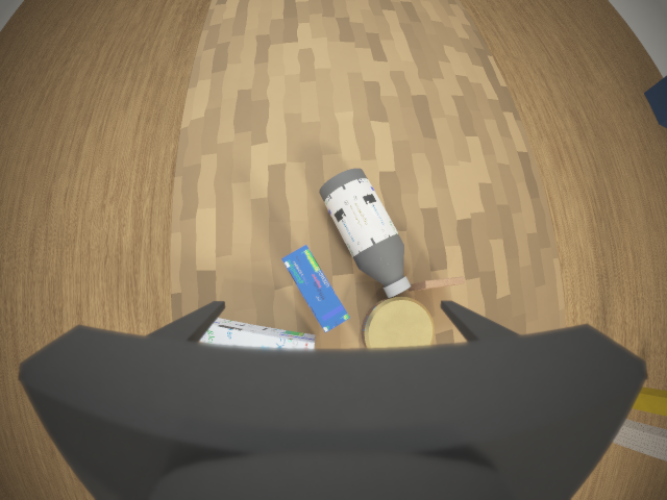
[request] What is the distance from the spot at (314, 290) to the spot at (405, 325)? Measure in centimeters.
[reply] 13.6cm
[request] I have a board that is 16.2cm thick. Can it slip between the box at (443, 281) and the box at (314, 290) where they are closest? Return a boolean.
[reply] false
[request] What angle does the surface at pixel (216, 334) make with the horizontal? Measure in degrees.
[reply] 0 degrees
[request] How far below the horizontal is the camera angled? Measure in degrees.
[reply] 79 degrees
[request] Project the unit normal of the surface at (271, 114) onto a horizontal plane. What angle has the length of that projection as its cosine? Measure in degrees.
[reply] 90 degrees
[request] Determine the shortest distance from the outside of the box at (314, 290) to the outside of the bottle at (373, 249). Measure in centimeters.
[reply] 4.3cm
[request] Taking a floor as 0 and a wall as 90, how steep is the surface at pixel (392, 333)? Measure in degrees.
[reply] 0 degrees
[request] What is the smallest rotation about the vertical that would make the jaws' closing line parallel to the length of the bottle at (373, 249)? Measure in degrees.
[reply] 63 degrees
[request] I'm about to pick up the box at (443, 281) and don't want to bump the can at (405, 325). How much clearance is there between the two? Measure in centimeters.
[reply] 1.1cm
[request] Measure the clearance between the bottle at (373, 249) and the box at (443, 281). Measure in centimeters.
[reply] 0.6cm
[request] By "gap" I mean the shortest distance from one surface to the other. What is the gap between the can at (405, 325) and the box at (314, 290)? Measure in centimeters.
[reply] 2.9cm
